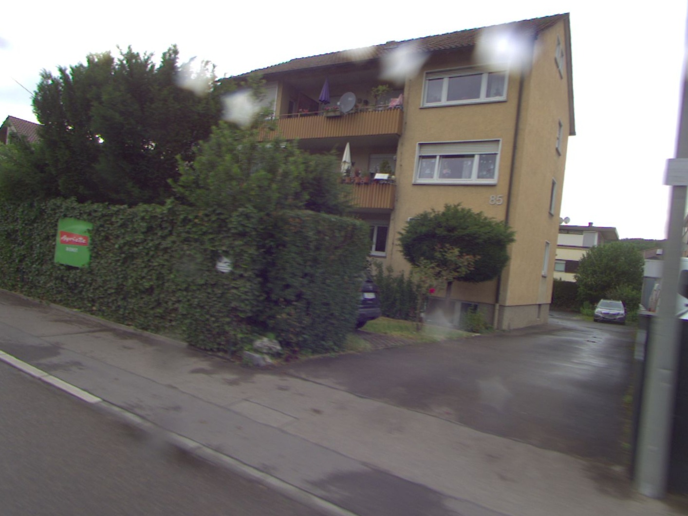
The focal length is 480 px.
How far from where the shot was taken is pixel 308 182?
7.46 m

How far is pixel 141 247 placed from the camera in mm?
7433

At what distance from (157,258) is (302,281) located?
7.61 feet

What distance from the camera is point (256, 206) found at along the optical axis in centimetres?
643

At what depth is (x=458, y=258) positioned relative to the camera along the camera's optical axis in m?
14.0

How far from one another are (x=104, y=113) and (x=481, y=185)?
12.5 metres

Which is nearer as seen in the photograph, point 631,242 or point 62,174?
point 62,174

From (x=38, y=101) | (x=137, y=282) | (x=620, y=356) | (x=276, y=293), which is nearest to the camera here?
(x=276, y=293)

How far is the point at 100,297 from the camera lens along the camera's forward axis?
7.98 meters

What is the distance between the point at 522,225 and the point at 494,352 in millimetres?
7812

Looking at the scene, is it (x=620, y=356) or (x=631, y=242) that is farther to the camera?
(x=631, y=242)

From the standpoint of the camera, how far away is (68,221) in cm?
879

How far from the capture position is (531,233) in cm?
1858

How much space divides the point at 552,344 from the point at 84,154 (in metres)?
12.9

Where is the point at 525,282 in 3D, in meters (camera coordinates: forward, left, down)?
(18.45, -6.93, 0.91)

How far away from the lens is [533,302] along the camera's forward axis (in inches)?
793

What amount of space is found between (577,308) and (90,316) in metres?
43.6

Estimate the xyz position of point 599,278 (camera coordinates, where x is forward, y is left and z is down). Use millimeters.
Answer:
(40259, -21279, 1671)

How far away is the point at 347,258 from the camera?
757 cm

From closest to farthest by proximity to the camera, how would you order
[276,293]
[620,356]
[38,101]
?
1. [276,293]
2. [38,101]
3. [620,356]

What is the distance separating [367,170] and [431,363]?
45.3ft

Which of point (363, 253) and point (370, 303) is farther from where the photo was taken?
point (370, 303)

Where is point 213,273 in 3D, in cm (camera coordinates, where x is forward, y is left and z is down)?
(666, 181, 21)
